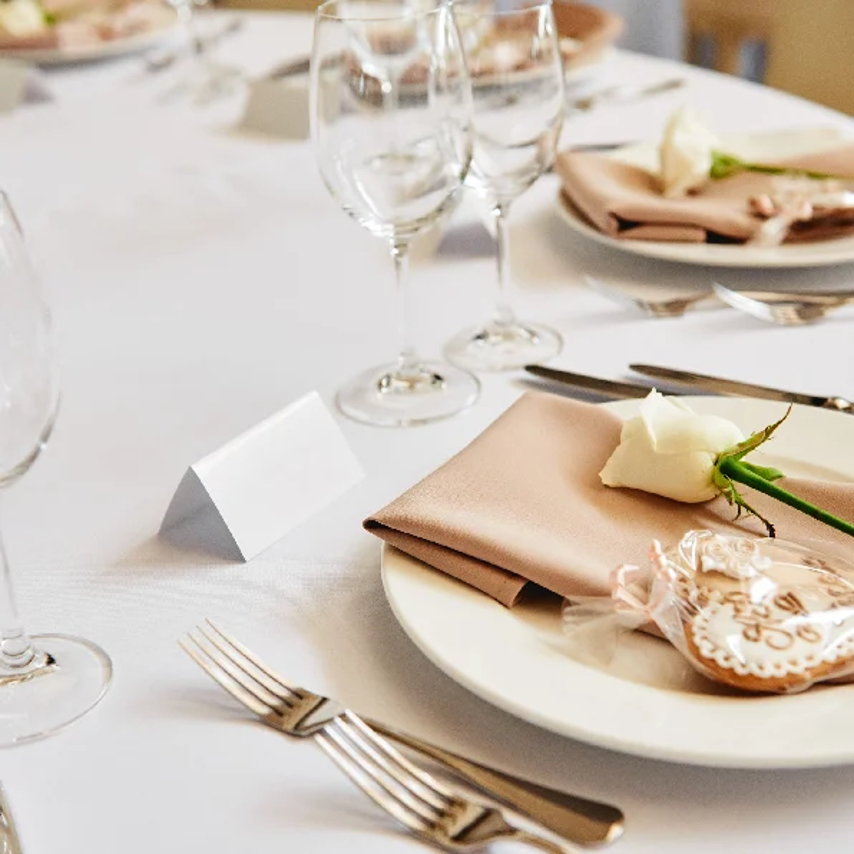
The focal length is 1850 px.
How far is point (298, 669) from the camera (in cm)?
72.8
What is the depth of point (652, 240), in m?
1.079
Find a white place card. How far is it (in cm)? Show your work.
Position in the image: (268, 477)
Edge pixels: (161, 533), (343, 437)
Size in pixels = √((343 − 161)² + (533 − 437)²) = 206 px
Physical size ≈ 9.2 cm
Distance = focal length × physical size / size in pixels = 1850 × 9.2 / 206 = 82.6 cm
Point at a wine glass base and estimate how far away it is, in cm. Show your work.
Position in the image: (407, 394)
Edge pixels: (336, 401), (479, 387)
Size in pixels = √((479 − 336)² + (401 − 387)²) = 144 px
Physical size ≈ 7.4 cm
Distance = focal length × physical size / size in pixels = 1850 × 7.4 / 144 = 95.1 cm
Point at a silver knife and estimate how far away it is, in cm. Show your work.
Position in the image: (589, 383)
Edge pixels: (525, 368), (646, 394)
Size in pixels = √((646 − 525)² + (394 − 368)²) = 124 px
Physical size ≈ 6.2 cm
Distance = focal length × physical size / size in pixels = 1850 × 6.2 / 124 = 92.5 cm
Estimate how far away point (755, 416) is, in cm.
84.5
